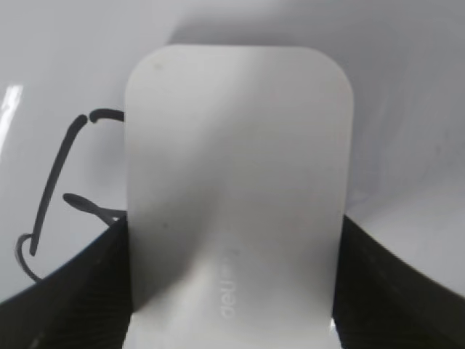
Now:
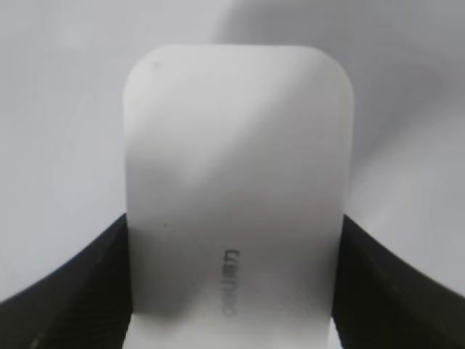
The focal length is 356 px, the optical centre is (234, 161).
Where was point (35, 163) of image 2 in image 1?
out of view
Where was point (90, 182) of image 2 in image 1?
out of view
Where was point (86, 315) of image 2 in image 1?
on the gripper
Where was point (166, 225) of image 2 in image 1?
moved
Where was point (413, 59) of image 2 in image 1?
[208, 33]
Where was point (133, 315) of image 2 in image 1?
moved
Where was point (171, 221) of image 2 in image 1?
moved
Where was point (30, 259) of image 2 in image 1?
out of view
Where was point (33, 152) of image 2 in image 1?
out of view
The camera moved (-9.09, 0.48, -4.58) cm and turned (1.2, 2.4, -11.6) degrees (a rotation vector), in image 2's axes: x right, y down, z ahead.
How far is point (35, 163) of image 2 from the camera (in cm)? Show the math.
In image 1: out of view, so can't triangulate
Estimated depth ≈ 20.7 cm
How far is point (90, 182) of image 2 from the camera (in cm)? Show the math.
In image 1: out of view, so can't triangulate
Estimated depth ≈ 20.7 cm
